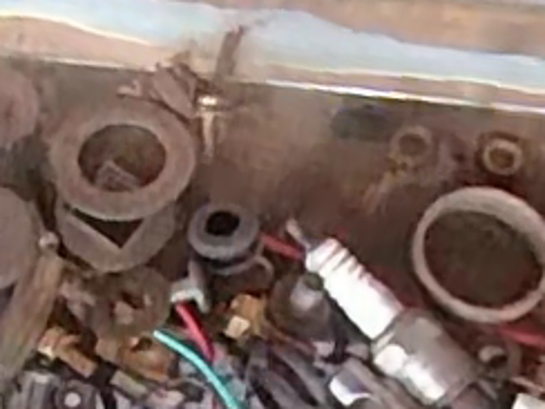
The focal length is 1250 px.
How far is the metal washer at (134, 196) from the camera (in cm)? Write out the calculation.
Opposite edges: (47, 158), (197, 158)
True span ≈ 3.5 cm
Apparent span = 197 − 47 = 150 px
Depth = focal length × true span ÷ apparent span = 1250 × 3.5 ÷ 150 = 29.2 cm
